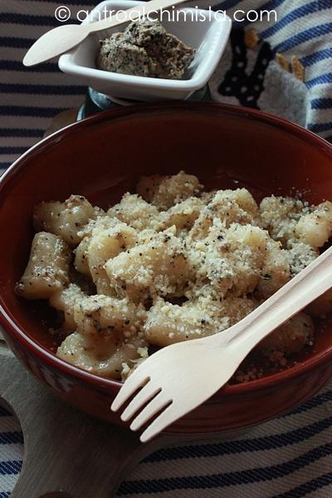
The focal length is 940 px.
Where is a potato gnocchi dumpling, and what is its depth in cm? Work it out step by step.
Pixel: (45, 267)
Edges: (33, 298), (56, 236)
Size in pixels = √((56 − 33)² + (298 − 236)²) = 66 px
True size ≈ 2.7 cm
Distance = focal length × true size ÷ size in pixels = 940 × 2.7 ÷ 66 = 38.5 cm
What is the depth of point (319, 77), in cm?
48.1
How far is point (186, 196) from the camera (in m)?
0.422
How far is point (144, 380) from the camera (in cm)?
33.1
